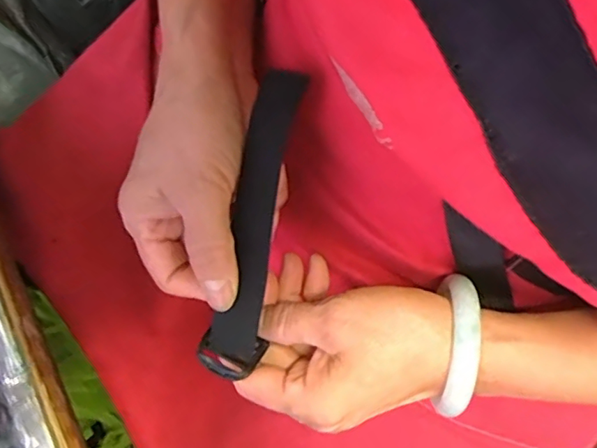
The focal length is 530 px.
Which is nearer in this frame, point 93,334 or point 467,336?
point 467,336

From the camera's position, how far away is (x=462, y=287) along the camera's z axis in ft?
0.85

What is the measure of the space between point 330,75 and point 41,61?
2.222ft

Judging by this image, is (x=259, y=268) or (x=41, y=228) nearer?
(x=259, y=268)

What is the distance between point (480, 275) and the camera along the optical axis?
10.91 inches

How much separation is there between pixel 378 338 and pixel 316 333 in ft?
0.10

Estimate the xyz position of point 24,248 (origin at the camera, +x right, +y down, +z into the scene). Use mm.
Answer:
(-228, 21, 443)

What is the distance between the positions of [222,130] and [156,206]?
0.05 metres

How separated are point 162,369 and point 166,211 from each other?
20.6 centimetres

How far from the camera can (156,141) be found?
24.6 cm

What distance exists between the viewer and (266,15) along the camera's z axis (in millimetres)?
290

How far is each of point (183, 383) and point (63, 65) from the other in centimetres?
69.9

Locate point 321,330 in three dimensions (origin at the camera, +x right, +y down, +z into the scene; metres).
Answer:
(0.011, 0.051, 0.257)

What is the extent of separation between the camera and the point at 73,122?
41.7 centimetres

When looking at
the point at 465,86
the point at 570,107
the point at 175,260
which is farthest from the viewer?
the point at 175,260

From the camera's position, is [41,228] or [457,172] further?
[41,228]

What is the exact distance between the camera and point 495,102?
0.616ft

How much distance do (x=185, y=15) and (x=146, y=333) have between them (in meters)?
0.27

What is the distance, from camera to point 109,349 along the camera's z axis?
44.0cm

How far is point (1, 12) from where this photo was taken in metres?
0.72

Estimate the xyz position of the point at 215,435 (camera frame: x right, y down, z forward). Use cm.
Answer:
(-6.0, 15.3, 38.4)

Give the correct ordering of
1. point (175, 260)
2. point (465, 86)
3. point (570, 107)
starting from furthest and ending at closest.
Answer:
point (175, 260) > point (465, 86) > point (570, 107)

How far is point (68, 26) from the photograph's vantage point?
2.450 ft
